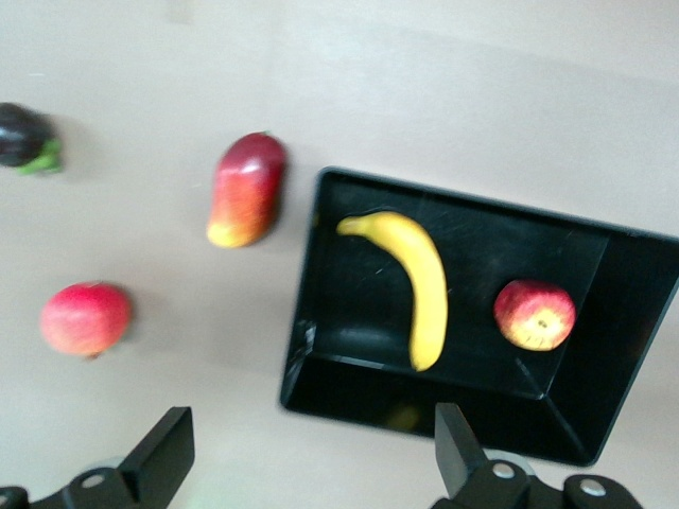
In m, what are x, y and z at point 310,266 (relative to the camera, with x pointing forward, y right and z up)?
(0.414, -0.033, -0.008)

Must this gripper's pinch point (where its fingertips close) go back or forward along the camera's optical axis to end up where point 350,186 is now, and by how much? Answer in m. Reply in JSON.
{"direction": "forward", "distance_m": 0.264}

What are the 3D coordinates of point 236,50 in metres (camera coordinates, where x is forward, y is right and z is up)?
(0.396, -0.104, 0.202)

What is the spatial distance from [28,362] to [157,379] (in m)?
0.165

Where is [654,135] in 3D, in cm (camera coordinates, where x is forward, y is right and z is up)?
(40.2, 30.7, 12.2)

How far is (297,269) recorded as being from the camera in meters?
0.461

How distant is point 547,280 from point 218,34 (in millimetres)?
424

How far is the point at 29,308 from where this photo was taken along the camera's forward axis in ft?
1.604

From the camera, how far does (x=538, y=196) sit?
1.396 ft

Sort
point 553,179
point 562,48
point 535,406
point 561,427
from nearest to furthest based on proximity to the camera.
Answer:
1. point 562,48
2. point 553,179
3. point 561,427
4. point 535,406

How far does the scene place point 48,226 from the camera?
45.7cm

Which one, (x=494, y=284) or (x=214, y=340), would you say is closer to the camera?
(x=494, y=284)

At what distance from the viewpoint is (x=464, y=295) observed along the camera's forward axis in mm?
459

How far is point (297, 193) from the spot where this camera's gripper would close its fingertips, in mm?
303

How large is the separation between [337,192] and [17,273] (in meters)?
0.387

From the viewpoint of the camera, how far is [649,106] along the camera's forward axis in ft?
1.294

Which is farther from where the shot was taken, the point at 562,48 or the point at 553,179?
the point at 553,179

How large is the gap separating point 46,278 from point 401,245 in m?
0.412

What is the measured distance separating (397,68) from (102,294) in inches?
15.20

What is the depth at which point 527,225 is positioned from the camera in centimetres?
43.2

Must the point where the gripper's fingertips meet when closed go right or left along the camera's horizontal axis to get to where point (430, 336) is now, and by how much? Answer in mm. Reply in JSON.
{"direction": "right", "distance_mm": 102}

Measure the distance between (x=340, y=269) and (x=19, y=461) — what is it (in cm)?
52.3

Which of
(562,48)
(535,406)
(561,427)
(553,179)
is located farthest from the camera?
(535,406)

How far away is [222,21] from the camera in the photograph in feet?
1.275

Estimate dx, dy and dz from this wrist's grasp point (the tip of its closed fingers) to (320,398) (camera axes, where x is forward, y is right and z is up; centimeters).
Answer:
(25.6, -1.2, -8.0)

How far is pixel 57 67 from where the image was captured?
1.333 feet
